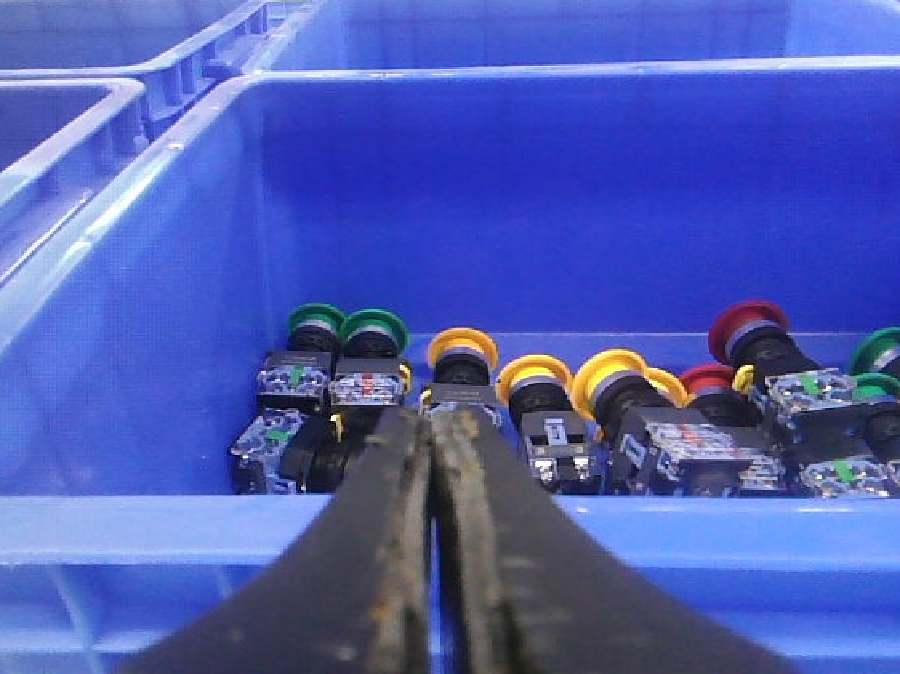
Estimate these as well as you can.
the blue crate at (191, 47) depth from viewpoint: 19 in
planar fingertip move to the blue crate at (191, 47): 6 in to the left / 1 in up
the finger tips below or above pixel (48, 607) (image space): above
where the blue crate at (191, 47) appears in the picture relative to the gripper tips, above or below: above
